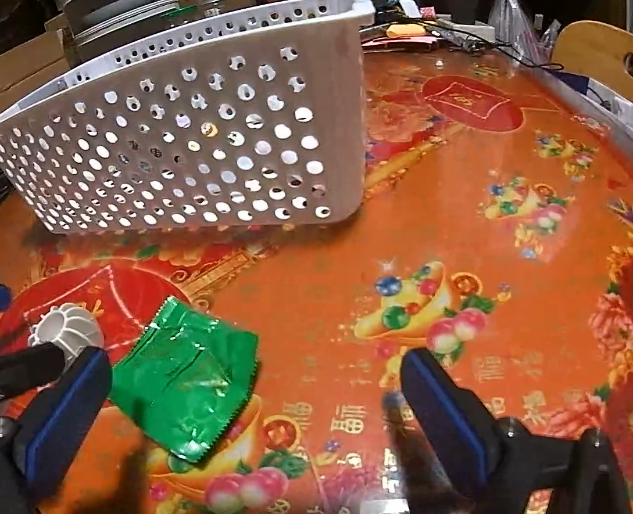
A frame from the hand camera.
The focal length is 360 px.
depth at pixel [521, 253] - 18.6cm.
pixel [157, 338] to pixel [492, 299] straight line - 17.0cm.
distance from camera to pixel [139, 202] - 20.8cm.
